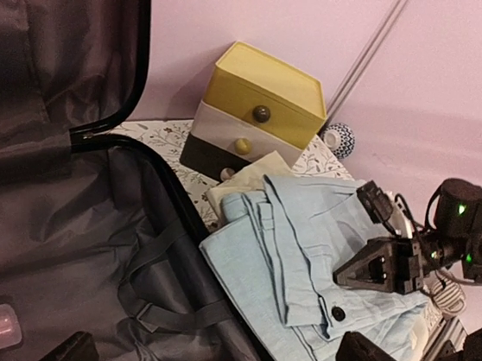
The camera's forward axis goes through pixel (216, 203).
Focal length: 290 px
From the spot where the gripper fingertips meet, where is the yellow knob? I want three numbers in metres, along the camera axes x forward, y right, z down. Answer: (0.398, 0.044, -0.147)
